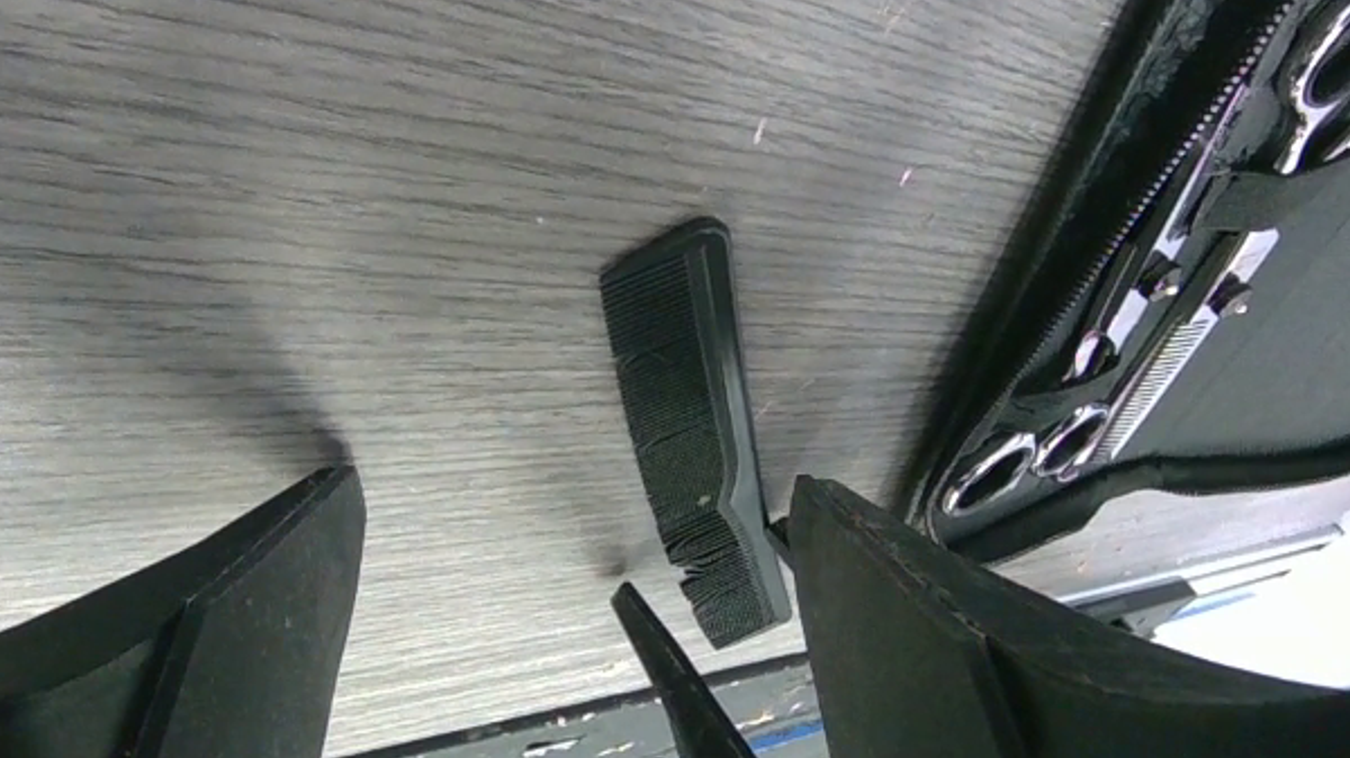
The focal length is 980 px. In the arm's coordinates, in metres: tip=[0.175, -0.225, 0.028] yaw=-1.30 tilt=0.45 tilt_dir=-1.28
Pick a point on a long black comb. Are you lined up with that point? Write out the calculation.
Long black comb: pixel (664, 286)
Where the gripper would land: (525, 412)
Offset right in the picture ≈ 0.023 m
Offset up in the picture ≈ 0.021 m
Picture right, in the arm's axes = (cos(yaw), sin(yaw)) = (cos(-1.30), sin(-1.30)) = (0.267, -0.964)
Picture up, in the arm's axes = (-sin(yaw), cos(yaw)) = (0.964, 0.267)
Move = offset right × picture right + offset up × picture up = 0.023 × (0.267, -0.964) + 0.021 × (0.964, 0.267) = (0.026, -0.017) m
Goal = tip + move = (0.175, -0.225) + (0.026, -0.017) = (0.201, -0.242) m
Length of the move = √(0.026² + (-0.017)²) = 0.031 m
Lined up (within 0.02 m)? 0.031 ≥ 0.02, so no
